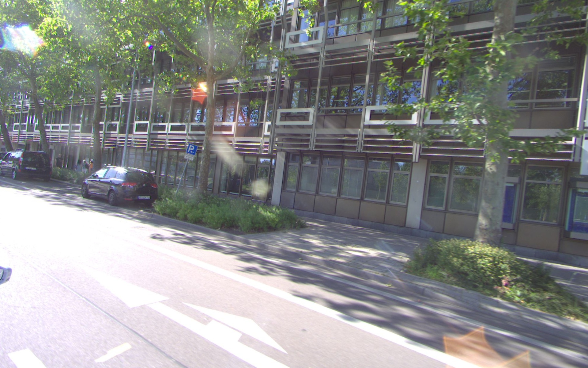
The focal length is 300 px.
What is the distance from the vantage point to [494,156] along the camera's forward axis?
21.7 ft

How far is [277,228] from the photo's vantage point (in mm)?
10763

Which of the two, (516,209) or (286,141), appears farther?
(286,141)

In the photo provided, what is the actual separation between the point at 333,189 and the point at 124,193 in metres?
9.63

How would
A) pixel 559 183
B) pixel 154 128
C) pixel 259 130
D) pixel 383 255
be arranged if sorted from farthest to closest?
pixel 154 128 → pixel 259 130 → pixel 559 183 → pixel 383 255

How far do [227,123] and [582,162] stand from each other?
18.8 meters

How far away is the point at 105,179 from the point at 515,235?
55.1 ft

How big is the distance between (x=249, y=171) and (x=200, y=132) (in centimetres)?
1562

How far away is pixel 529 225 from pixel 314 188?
9.27 meters

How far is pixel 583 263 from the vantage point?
1055cm

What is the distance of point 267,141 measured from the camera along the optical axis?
64.6 feet

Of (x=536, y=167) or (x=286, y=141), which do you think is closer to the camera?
(x=536, y=167)

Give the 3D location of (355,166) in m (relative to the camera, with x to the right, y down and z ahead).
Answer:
(3.34, -1.38, 16.81)

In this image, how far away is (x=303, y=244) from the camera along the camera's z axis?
8641 millimetres

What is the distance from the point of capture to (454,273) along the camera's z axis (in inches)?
265

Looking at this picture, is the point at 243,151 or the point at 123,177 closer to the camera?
the point at 123,177

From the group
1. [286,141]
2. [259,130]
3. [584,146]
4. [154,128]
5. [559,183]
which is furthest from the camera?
[154,128]

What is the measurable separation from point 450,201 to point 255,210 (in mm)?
8303

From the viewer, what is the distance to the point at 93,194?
13.5 meters

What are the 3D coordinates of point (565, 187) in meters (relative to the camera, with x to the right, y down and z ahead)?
(9.78, -0.16, 10.94)

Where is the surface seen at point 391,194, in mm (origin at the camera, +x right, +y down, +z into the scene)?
(4506, 84, 14130)

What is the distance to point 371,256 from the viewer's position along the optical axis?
317 inches

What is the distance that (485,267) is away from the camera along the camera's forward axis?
249 inches
